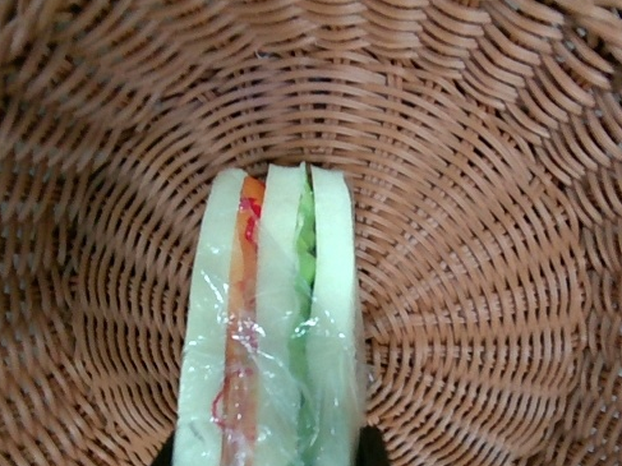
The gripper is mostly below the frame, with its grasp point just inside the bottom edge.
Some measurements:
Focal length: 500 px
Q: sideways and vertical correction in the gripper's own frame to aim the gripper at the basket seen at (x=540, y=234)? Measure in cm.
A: Right 8.8 centimetres, up 7.0 centimetres.
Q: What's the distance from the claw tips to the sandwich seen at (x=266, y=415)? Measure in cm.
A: Approximately 3.5 centimetres.
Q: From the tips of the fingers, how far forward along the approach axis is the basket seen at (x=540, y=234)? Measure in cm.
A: Approximately 3.4 centimetres.
